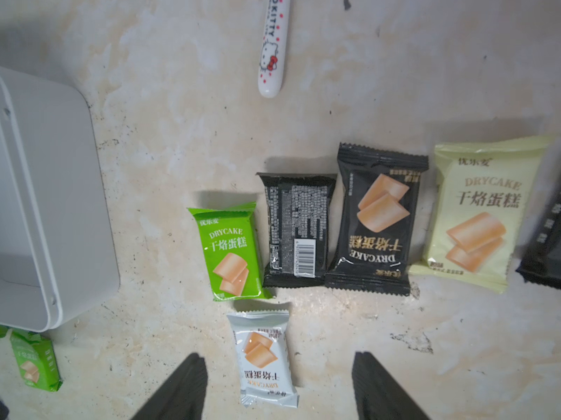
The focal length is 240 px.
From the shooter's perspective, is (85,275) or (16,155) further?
(85,275)

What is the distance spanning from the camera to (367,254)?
15.0cm

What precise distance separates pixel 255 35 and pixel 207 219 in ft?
0.40

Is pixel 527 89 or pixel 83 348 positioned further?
pixel 83 348

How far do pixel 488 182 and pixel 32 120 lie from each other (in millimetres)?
284

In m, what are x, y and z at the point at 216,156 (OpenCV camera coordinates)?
(-0.048, -0.038, 0.181)

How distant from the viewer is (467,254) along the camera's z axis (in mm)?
137

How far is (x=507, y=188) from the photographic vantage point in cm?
12.8

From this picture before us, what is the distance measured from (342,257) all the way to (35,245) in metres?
0.21

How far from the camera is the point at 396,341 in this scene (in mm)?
171

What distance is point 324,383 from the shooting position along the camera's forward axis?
195 mm

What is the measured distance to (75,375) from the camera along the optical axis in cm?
28.4

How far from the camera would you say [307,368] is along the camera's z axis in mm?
197

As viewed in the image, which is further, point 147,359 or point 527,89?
point 147,359

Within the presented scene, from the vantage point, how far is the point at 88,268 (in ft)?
0.64

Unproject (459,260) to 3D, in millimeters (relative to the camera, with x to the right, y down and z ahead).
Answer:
(106, 28, 138)

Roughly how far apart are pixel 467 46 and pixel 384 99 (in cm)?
4.6
